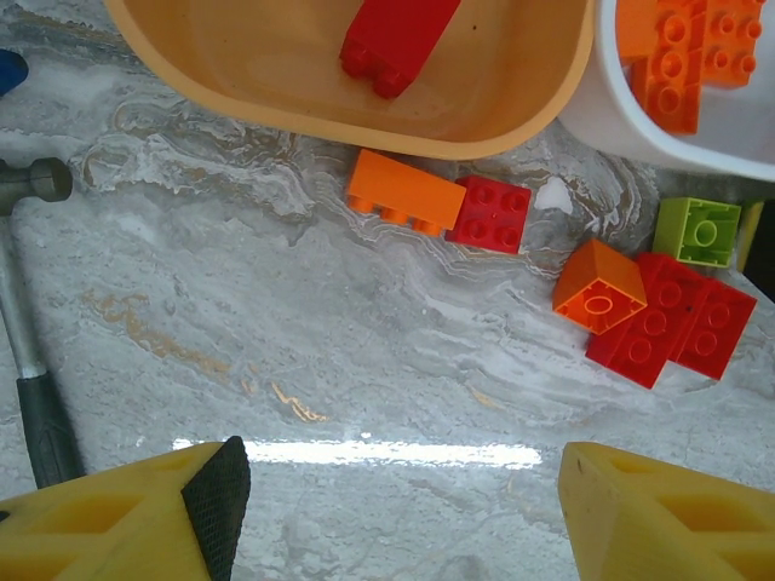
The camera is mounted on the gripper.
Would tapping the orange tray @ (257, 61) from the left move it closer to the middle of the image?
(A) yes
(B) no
A

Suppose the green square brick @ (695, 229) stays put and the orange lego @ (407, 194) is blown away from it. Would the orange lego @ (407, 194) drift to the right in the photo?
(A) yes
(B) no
B

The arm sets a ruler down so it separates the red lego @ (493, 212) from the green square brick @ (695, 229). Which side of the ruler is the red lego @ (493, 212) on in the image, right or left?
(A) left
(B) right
A

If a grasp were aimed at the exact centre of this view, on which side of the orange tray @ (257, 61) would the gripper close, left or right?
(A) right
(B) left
A

